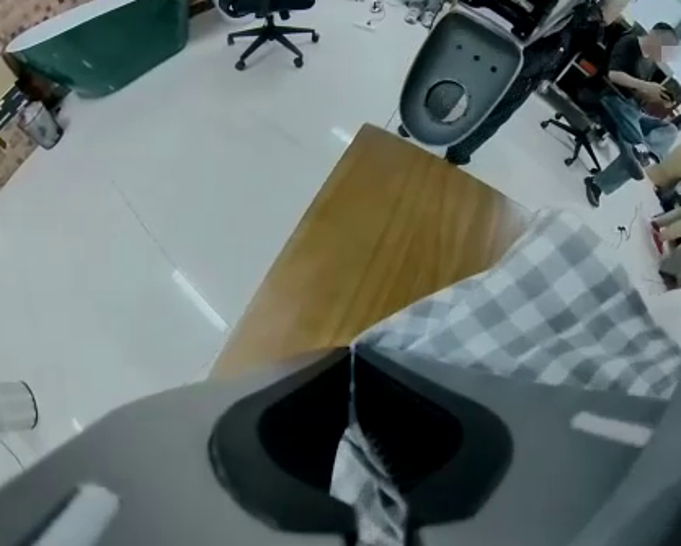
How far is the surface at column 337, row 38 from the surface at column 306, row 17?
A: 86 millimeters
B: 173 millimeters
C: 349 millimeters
C
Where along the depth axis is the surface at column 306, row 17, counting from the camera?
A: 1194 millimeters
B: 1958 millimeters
A
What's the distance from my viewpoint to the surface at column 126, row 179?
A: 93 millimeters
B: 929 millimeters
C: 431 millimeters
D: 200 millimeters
B
